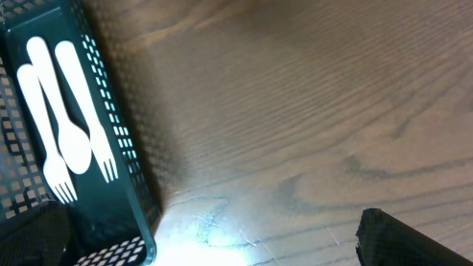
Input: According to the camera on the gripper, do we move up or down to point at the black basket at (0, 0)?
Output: up
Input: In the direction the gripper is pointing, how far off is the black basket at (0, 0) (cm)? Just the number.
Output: 25
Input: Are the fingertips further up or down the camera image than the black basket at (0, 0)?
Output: down
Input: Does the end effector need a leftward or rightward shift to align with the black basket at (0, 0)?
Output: left
